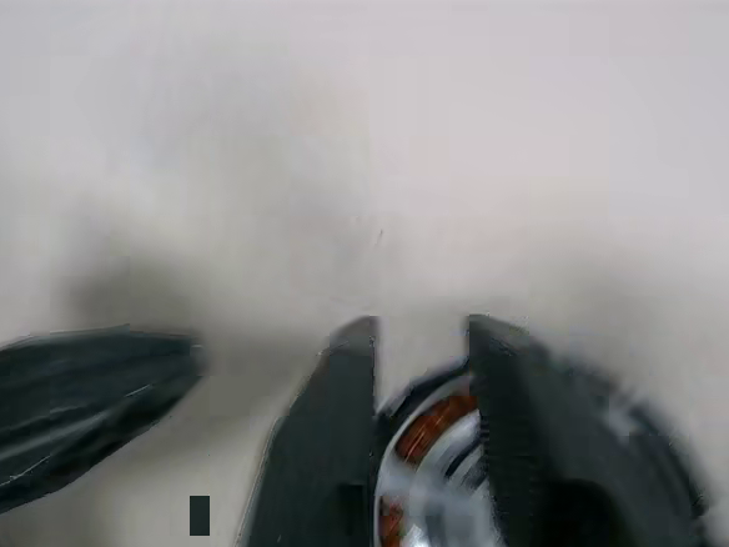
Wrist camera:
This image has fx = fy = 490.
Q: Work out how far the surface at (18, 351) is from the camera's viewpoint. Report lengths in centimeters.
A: 11.3 centimeters
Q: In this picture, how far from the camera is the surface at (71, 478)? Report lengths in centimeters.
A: 11.2 centimeters
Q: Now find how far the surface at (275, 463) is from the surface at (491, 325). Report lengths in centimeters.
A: 4.7 centimeters
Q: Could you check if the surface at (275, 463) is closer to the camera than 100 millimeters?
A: yes
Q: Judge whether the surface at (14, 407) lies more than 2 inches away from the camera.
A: yes
